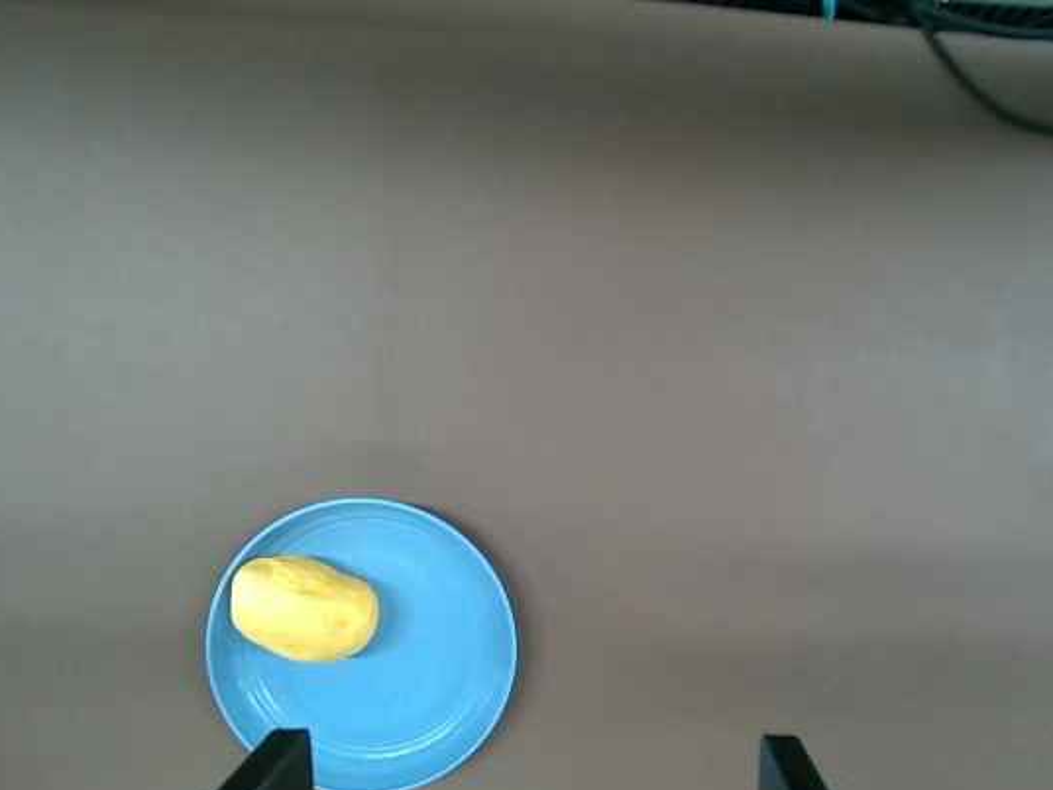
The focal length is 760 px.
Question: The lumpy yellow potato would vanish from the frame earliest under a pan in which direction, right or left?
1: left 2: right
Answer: 2: right

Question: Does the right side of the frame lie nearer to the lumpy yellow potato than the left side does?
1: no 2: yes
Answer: 1: no

